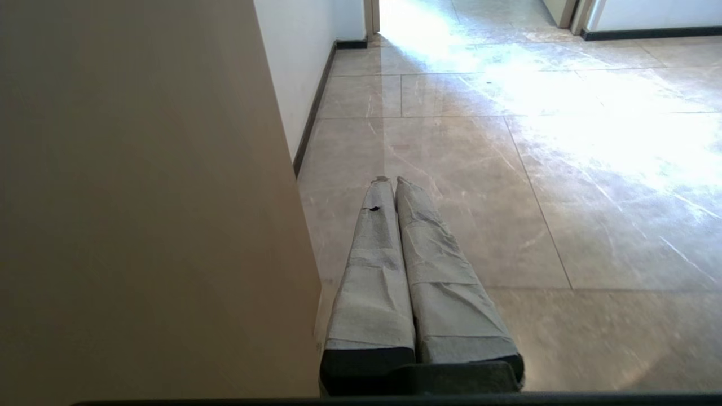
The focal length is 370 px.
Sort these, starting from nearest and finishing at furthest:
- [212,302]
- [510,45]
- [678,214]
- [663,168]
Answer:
[212,302] < [678,214] < [663,168] < [510,45]

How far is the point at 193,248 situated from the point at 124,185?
0.249 feet

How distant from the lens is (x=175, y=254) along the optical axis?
0.232 metres

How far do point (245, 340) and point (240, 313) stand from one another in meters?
0.031

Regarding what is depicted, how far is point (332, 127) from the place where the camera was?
4.809ft

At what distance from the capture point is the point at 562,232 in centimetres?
99.5

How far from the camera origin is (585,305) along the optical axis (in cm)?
83.4

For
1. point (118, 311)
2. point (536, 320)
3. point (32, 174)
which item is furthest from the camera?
point (536, 320)

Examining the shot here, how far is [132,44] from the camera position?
194mm

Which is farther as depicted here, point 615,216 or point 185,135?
point 615,216

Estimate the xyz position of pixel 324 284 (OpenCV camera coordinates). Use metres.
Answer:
(-0.092, 0.190, 0.922)

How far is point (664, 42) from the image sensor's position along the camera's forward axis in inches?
74.13

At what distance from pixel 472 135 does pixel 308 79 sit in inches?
26.08

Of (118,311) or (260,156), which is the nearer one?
(118,311)

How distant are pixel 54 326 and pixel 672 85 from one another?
6.834 ft

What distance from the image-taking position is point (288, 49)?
3.751 ft

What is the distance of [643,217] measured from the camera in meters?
1.018

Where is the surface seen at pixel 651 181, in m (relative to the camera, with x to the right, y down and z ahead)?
(0.892, -0.084, 1.124)

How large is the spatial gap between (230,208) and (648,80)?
195.8 centimetres

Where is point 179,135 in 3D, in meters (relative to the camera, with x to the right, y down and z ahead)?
(-0.118, -0.048, 0.238)

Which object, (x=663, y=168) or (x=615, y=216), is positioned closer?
(x=615, y=216)

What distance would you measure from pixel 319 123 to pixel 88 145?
1.368 meters

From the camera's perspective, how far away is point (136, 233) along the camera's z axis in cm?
19.5
